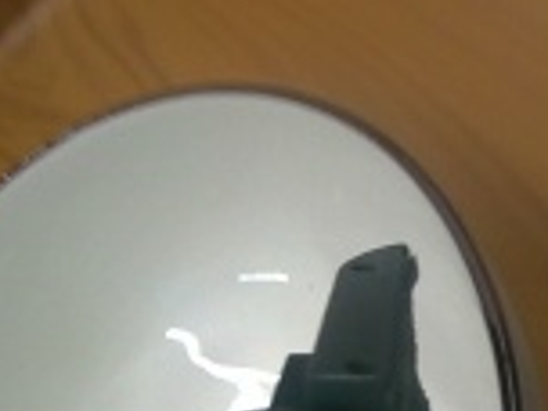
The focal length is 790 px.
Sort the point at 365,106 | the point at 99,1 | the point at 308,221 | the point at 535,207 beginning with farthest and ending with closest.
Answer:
1. the point at 99,1
2. the point at 365,106
3. the point at 535,207
4. the point at 308,221

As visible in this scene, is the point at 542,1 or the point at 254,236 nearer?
the point at 254,236

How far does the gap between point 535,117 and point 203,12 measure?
0.108 meters

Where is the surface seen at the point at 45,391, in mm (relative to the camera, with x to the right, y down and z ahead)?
(-46, 38, 171)

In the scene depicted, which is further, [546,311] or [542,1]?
[542,1]

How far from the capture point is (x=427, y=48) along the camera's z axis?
19.3 cm

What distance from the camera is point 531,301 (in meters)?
0.154

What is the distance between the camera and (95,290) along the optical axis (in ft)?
0.549

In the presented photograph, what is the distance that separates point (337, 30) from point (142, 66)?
0.062m

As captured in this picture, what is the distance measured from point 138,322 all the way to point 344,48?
8.7 cm

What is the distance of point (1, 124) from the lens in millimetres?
261

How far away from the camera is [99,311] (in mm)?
170

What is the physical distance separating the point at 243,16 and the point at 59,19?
70mm

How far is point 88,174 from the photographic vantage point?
0.147 m

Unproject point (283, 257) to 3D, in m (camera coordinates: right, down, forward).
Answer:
(0.002, 0.010, 0.155)

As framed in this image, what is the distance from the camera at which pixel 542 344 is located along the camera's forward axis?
15.0 centimetres

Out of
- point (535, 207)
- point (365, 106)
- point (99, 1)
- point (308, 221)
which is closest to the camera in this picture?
point (308, 221)

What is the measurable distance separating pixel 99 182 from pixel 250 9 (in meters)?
0.099

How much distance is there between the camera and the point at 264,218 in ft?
0.481

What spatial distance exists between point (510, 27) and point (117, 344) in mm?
114

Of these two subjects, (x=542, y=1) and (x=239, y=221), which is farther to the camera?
(x=542, y=1)

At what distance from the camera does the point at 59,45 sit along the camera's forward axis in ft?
0.862

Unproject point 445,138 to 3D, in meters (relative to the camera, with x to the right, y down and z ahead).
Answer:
(0.040, -0.016, 0.180)
